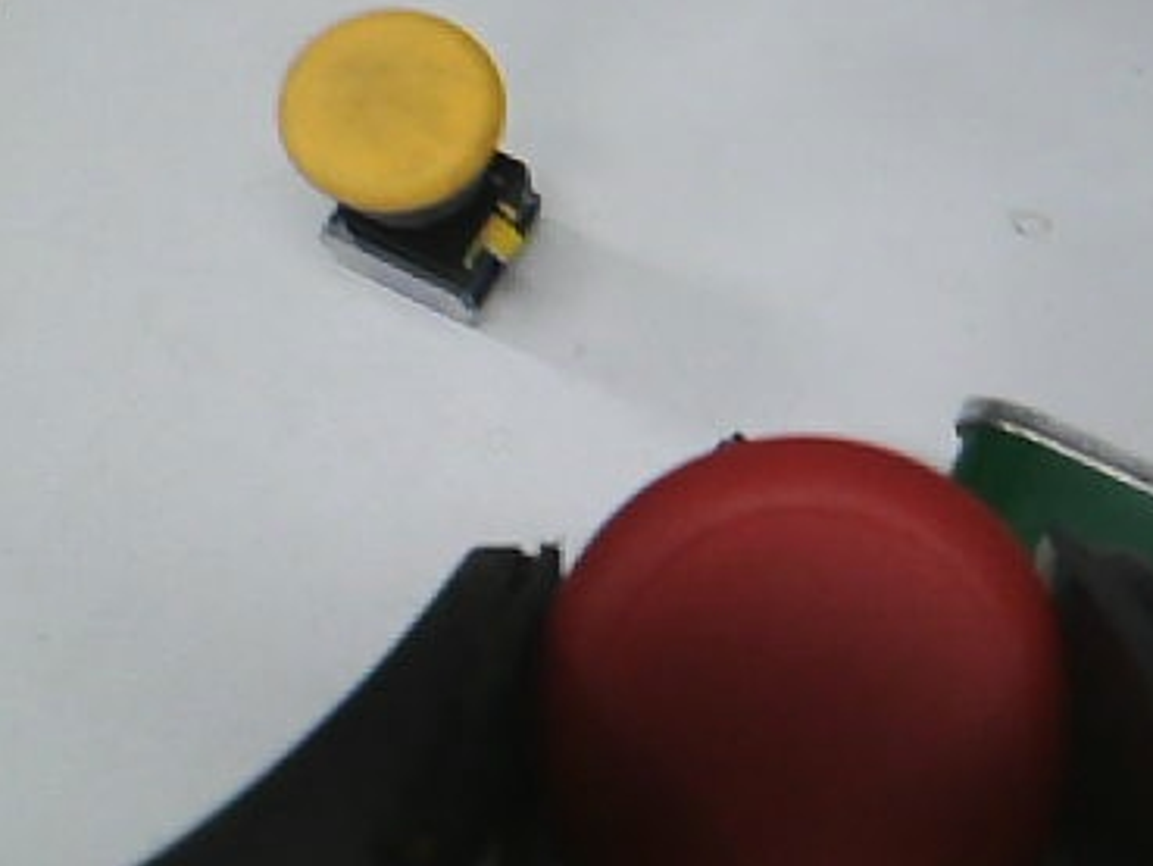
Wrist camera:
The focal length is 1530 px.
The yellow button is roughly 3.8 cm across.
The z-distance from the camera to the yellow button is 26.4 cm.
